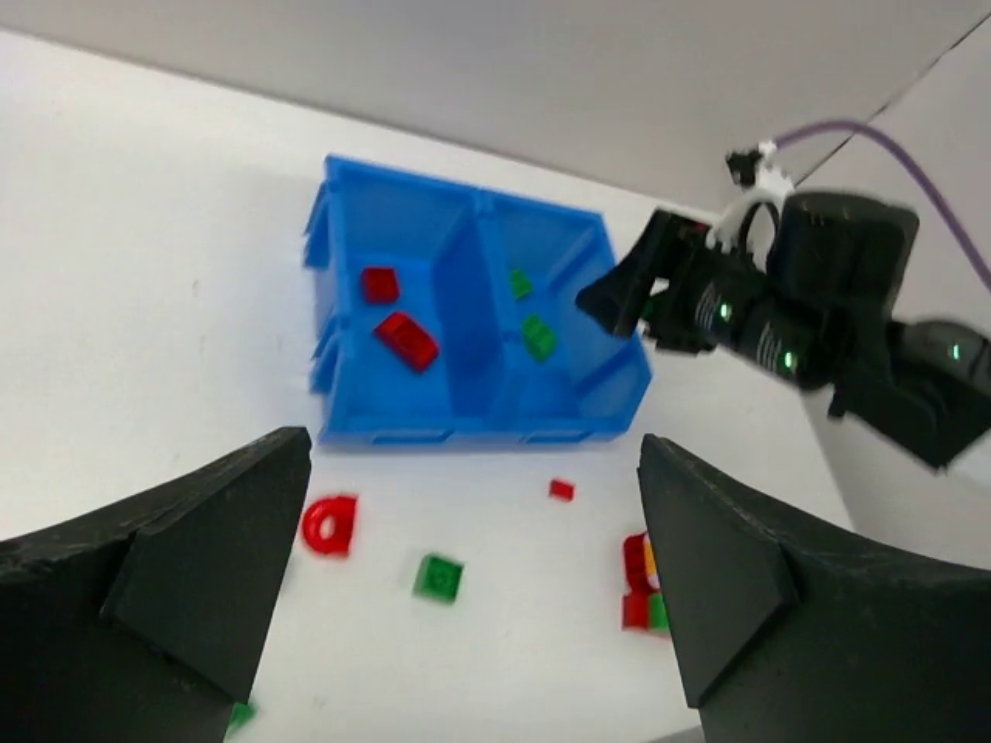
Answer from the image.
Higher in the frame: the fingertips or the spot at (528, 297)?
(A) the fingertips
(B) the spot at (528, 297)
B
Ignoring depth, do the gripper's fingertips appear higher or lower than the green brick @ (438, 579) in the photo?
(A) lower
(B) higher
B
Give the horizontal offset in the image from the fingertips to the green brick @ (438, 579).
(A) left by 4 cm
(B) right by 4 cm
A
